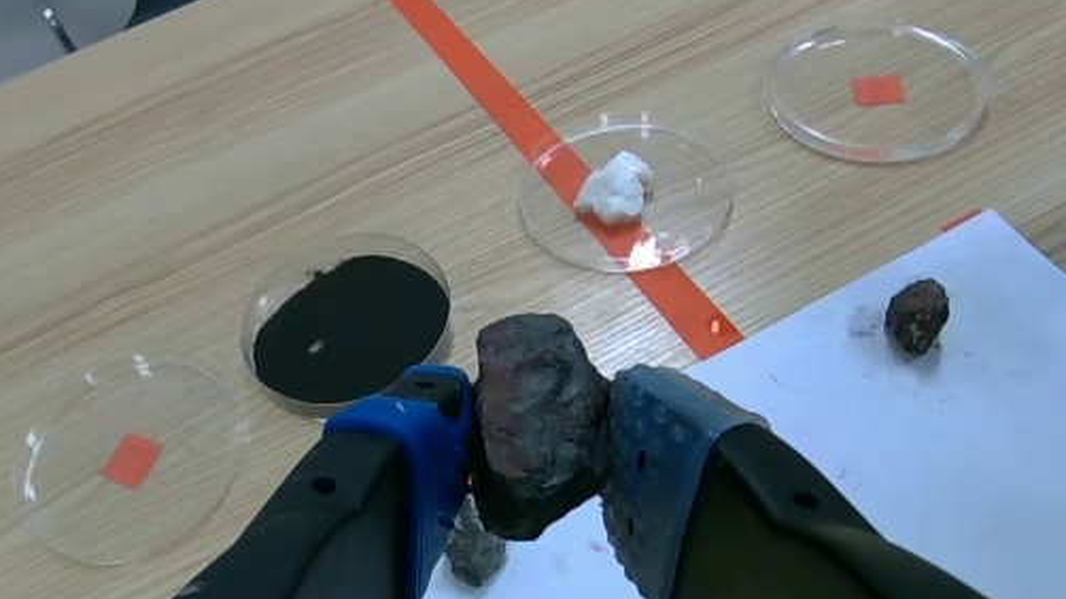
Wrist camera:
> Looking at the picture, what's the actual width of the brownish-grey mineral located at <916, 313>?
2.2 cm.
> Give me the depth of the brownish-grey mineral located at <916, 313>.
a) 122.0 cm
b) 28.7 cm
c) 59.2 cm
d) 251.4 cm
b)
